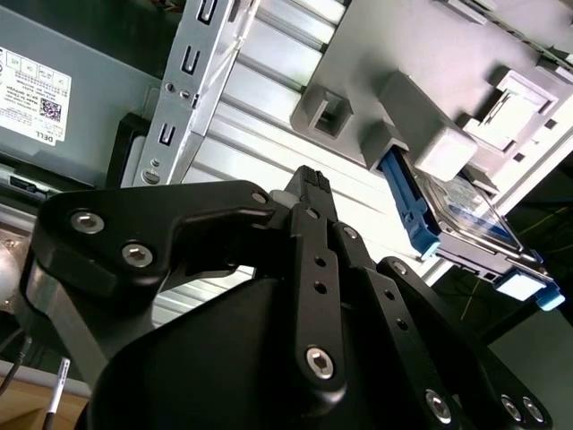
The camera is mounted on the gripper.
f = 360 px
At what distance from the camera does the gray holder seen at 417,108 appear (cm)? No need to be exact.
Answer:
24 cm
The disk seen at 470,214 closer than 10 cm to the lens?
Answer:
no
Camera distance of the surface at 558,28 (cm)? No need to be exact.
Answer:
29 cm
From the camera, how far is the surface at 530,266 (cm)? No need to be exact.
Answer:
25 cm
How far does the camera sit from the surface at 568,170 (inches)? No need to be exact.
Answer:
43 in
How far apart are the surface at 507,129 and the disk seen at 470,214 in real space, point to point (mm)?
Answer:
120 mm
